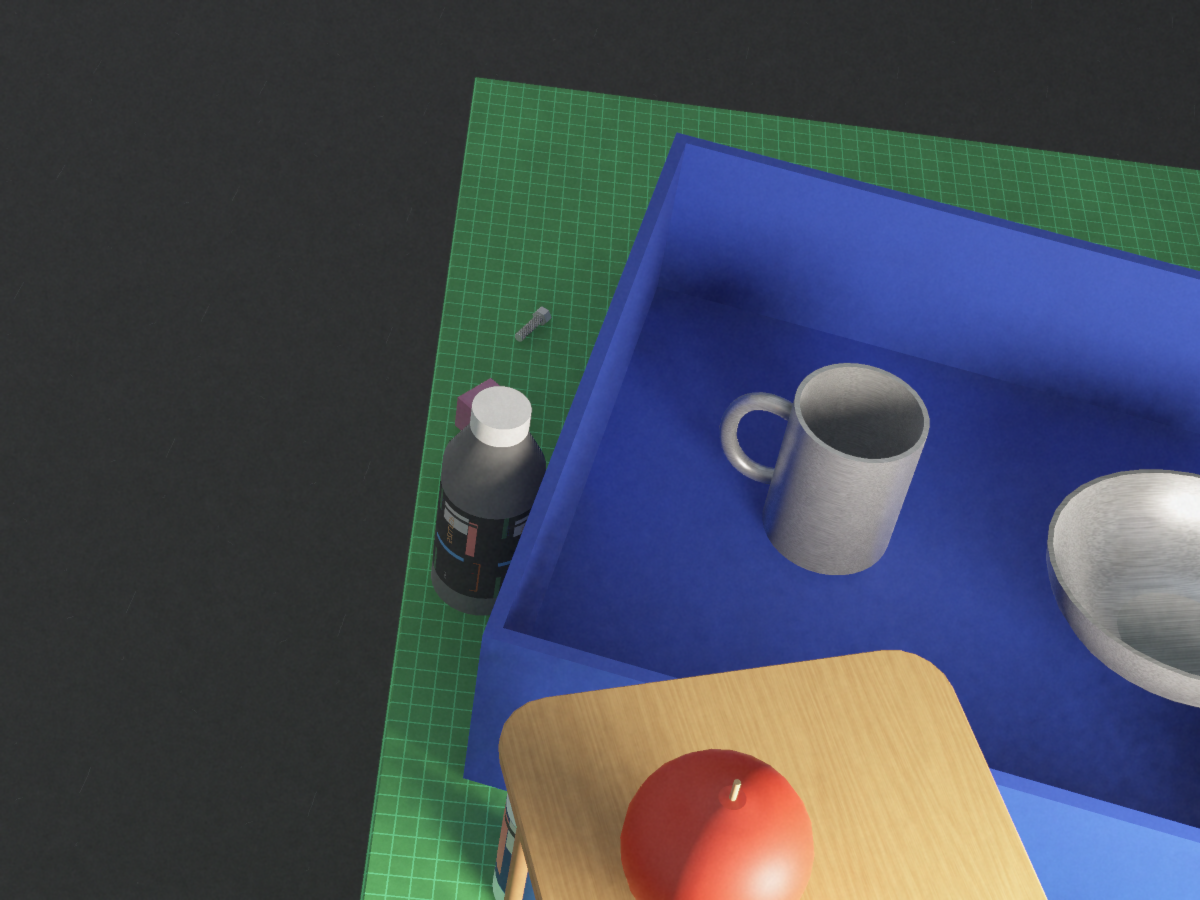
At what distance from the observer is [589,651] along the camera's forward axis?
3.560 ft

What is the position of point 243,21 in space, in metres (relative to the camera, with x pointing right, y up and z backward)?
(-0.492, 0.592, -2.784)

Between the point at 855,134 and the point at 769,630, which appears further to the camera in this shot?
the point at 855,134

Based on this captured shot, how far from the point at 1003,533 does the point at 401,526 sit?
1.126 m

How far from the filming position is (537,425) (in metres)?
1.197

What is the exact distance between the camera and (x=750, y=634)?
1.107 metres

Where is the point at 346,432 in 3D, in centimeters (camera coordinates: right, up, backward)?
(-28.8, 2.0, -229.4)

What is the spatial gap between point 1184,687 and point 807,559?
0.751ft

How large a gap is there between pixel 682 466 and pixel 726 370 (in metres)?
0.088

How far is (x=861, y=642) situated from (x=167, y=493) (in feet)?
4.108

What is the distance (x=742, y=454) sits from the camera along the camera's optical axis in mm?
1153

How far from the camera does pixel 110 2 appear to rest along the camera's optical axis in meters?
2.775

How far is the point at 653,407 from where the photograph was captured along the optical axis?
1.215 m

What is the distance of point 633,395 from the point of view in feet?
4.000

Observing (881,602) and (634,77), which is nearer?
(881,602)

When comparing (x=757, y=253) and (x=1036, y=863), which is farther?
(x=757, y=253)

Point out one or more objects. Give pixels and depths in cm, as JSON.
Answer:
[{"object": "bolt", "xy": [533, 323], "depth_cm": 124.5}]

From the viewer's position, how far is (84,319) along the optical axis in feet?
7.750
